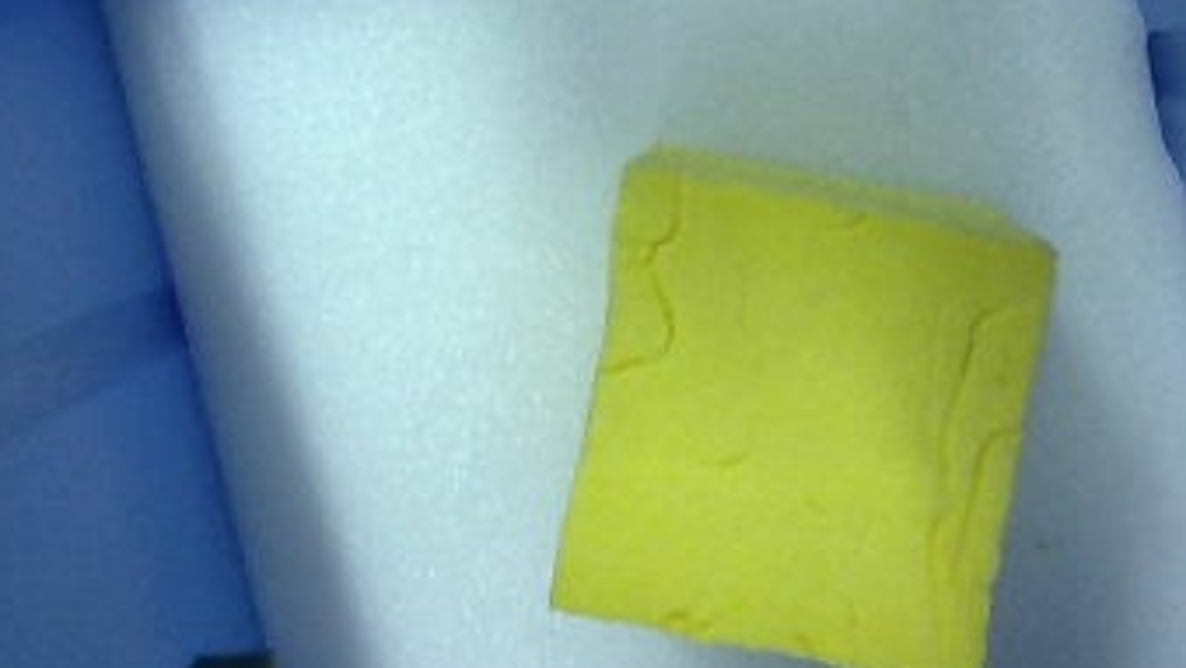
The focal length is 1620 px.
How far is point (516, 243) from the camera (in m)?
0.279
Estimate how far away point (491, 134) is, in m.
0.279
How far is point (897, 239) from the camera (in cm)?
21.3
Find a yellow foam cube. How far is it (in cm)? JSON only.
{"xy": [795, 470], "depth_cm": 21.3}
